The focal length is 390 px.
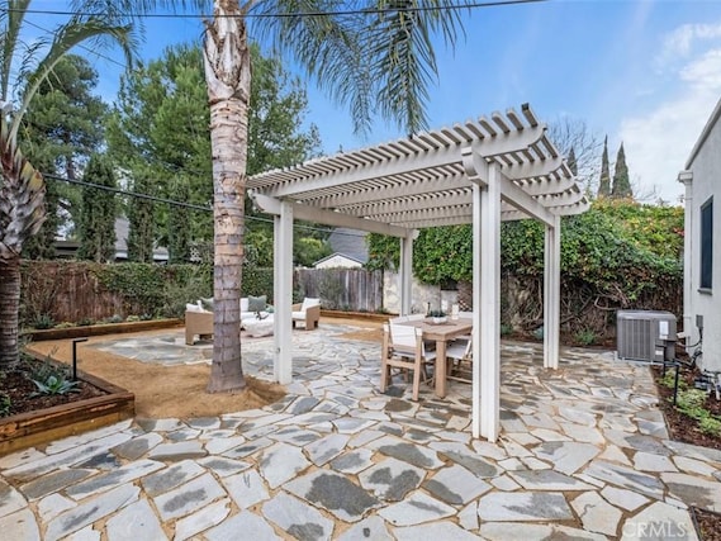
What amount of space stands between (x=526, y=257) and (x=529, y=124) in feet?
21.2

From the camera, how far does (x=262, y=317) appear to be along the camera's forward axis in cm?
916

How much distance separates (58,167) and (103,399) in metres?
16.5

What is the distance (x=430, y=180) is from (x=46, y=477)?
178 inches

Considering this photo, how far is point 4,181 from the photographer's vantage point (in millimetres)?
4152

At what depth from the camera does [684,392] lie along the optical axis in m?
4.69

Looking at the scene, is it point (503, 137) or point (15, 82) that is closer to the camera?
point (503, 137)

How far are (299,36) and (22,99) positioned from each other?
3.42 metres

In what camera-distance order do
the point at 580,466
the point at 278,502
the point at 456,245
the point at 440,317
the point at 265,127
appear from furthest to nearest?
1. the point at 265,127
2. the point at 456,245
3. the point at 440,317
4. the point at 580,466
5. the point at 278,502

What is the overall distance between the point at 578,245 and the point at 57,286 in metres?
11.9

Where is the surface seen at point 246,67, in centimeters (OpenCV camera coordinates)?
(-133, -237, 453)

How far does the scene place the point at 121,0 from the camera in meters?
5.00

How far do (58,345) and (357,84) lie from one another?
7563 mm

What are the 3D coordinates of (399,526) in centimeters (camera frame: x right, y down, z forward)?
(23, 147, 223)

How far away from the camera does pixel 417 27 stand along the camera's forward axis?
422cm

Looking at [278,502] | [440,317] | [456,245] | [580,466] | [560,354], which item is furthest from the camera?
[456,245]

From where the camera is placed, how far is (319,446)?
326cm

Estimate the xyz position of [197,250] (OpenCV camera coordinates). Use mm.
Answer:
(-5393, -672, 12799)

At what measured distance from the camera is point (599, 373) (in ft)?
19.0

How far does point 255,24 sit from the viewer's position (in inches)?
204

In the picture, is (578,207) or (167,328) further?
(167,328)

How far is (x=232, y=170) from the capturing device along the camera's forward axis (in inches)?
175

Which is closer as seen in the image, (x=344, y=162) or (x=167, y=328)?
(x=344, y=162)
